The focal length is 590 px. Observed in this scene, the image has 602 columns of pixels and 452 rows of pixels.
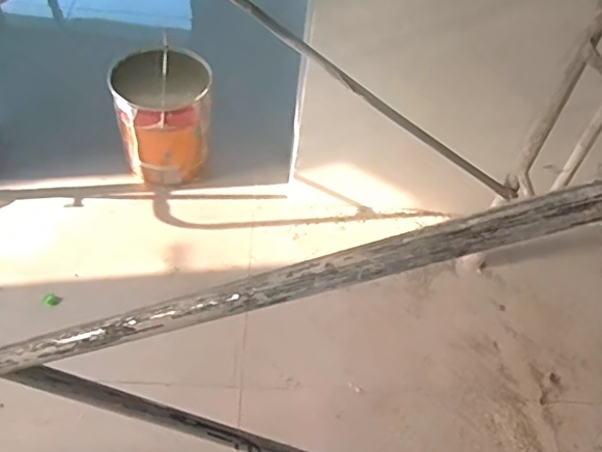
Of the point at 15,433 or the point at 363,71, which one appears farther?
the point at 363,71

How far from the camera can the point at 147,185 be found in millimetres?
1952

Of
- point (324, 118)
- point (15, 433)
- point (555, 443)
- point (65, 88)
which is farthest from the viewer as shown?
point (65, 88)

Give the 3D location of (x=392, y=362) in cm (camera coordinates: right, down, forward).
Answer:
(24.7, 36.9, 160.5)

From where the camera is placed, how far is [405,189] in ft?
6.295

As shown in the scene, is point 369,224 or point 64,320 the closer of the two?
point 64,320

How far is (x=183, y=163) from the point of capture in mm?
1939

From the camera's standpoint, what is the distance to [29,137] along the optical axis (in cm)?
204.8

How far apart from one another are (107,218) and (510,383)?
4.280 ft

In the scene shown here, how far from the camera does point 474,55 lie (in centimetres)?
155.3

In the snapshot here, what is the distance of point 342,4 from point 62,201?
107.1 centimetres

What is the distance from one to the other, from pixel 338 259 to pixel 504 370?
146.3cm

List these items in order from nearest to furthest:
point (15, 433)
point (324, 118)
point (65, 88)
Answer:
point (15, 433), point (324, 118), point (65, 88)

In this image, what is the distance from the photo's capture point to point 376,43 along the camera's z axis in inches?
61.69

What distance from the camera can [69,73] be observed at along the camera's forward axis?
208.8 centimetres

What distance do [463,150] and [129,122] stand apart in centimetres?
99.5

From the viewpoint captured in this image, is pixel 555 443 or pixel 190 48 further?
pixel 190 48

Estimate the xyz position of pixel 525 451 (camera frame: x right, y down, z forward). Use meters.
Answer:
(0.573, 0.574, 1.510)

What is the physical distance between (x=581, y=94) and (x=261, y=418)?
112.5cm

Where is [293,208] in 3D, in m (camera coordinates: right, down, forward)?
(-0.024, -0.057, 1.970)

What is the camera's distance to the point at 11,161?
200.8 cm

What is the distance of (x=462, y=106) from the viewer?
165.5cm

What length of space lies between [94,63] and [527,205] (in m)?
2.021
